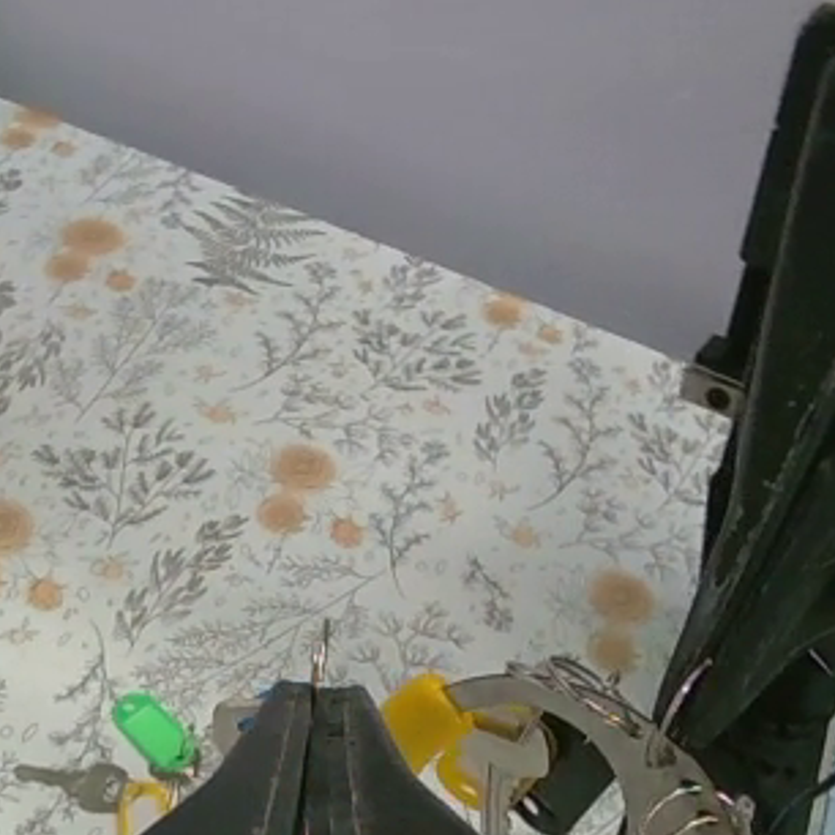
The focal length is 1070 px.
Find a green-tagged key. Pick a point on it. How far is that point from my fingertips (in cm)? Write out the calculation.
Where the fingertips would meet: at (304, 706), depth ≈ 14.9 cm
Green-tagged key: at (145, 721), depth ≈ 52.1 cm
Forward = object depth - fingertip depth = 52.1 - 14.9 = 37.2 cm
Right of the fingertips ≈ -8.7 cm
Down from the fingertips ≈ 5.4 cm
Distance = sqrt(forward^2 + right^2 + down^2) = sqrt(37.2^2 + (-8.7)^2 + 5.4^2) = 38.6 cm
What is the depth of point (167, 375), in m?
0.684
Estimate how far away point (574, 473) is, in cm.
67.6
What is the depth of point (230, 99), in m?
0.833
